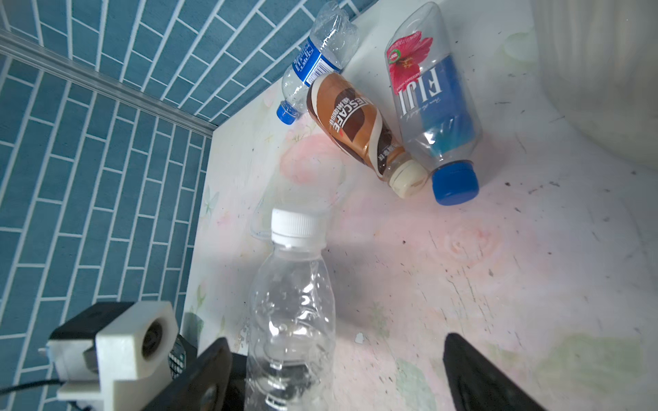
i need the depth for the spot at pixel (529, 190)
17.2cm
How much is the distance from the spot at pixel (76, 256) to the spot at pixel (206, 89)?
45.9cm
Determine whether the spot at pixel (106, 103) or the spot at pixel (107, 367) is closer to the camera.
the spot at pixel (107, 367)
